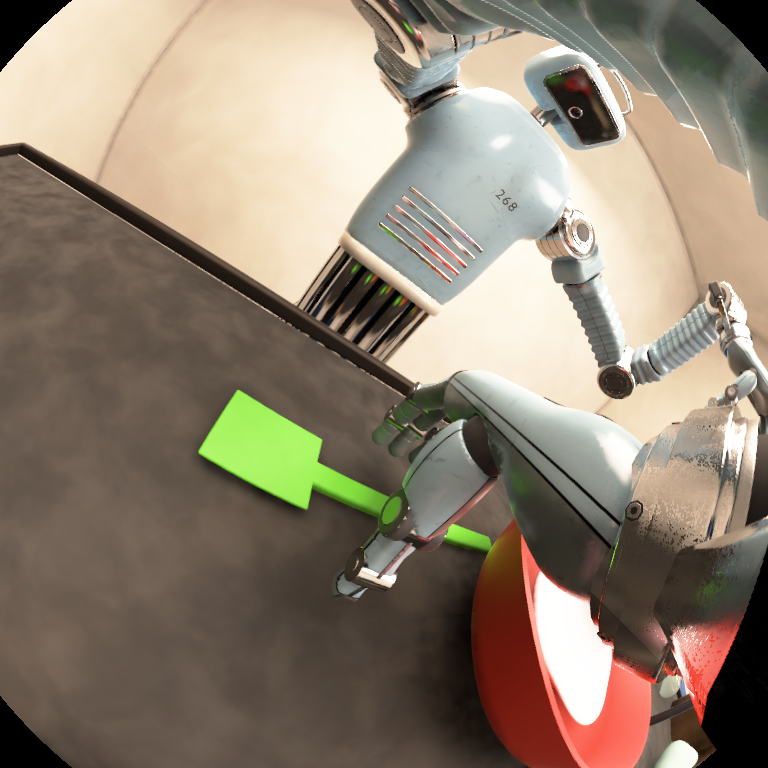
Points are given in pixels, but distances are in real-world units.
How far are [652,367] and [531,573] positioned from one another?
458 mm

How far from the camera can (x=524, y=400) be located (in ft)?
0.30

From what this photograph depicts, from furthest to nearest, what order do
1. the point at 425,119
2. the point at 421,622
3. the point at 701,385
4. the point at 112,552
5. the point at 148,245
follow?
1. the point at 701,385
2. the point at 425,119
3. the point at 148,245
4. the point at 421,622
5. the point at 112,552

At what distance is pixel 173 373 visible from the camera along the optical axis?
0.597ft

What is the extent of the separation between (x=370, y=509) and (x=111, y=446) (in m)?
0.18

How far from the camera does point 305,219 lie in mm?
1267

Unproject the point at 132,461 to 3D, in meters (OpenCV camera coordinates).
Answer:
(-0.141, 0.043, 0.121)

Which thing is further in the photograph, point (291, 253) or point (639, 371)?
point (291, 253)

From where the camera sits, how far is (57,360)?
10.9 cm

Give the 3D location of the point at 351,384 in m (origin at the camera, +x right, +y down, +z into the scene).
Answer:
(-0.038, 0.001, 0.343)

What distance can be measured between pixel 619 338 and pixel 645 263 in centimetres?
178.4

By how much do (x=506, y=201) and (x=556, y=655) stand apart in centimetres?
52.4

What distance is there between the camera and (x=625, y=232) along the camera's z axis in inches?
50.09

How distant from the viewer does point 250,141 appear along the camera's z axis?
100.0 centimetres

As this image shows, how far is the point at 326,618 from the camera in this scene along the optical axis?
13.4 cm

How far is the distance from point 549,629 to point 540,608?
0.02 metres

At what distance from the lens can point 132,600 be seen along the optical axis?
0.244ft

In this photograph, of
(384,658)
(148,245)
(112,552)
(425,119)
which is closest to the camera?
(112,552)

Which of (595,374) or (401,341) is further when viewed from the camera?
(595,374)

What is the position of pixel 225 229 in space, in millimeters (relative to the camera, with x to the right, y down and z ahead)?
(-818, -797, 1245)

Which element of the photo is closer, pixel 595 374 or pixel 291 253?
pixel 291 253

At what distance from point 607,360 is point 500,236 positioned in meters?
0.34

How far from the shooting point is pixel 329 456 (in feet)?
0.78
